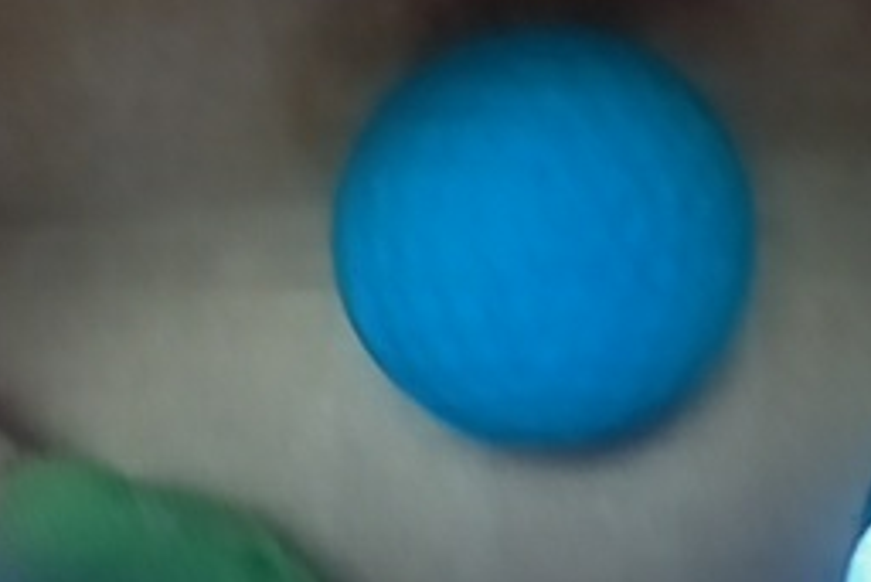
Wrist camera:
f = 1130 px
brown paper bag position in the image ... brown paper bag not found
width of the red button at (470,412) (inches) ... red button not visible
